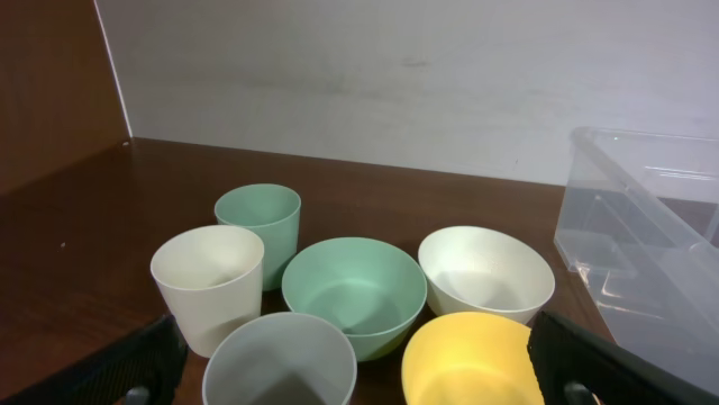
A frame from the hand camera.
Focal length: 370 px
Ignoring left-right and up-down, how far ahead of the fingers along the tool axis is the green cup located at (353,280) (meters)? Answer in JSON. Answer: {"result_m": 0.224}
left/right + up/down from the tool axis to the grey cup located at (283,361)
Answer in meters. Answer in JSON. Count left and up as positive. Answer: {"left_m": 0.048, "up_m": -0.116}
Would the container located at (637,235) remain out ahead of the end effector after it moves 0.09 m forward? Answer in JSON. Answer: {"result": true}
Does reaching the container located at (637,235) mean moving the hand left or right? Answer in JSON. Answer: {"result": "right"}
